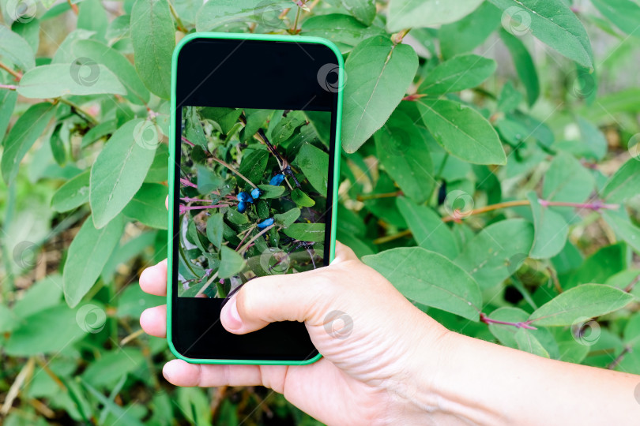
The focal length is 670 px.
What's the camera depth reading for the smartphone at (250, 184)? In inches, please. about 12.5 in
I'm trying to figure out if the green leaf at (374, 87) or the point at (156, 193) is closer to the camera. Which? the green leaf at (374, 87)
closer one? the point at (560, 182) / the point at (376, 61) the point at (376, 61)
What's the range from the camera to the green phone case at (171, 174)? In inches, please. about 12.5 in
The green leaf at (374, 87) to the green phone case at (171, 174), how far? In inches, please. about 4.2 in
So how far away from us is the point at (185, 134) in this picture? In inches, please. about 12.4 in
